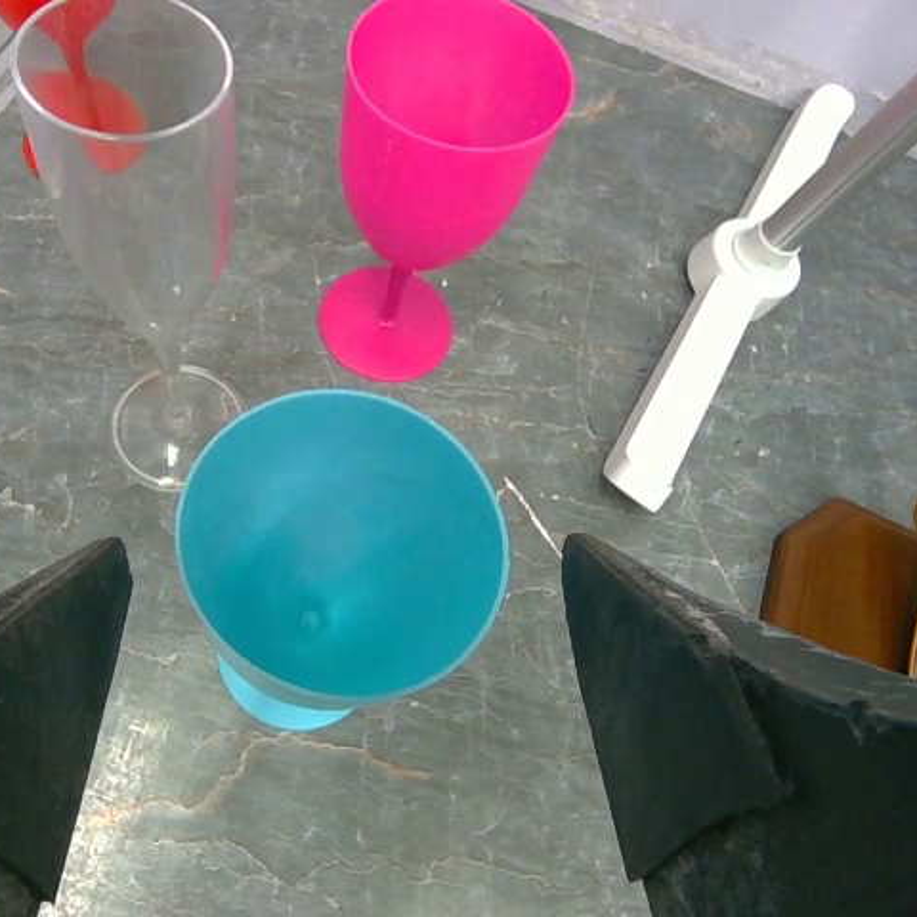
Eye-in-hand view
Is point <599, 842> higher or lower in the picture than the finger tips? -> Lower
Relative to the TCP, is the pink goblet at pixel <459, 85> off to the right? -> Yes
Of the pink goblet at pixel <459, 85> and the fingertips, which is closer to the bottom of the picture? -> The fingertips
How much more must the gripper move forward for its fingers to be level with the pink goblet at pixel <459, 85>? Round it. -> Around 23 cm
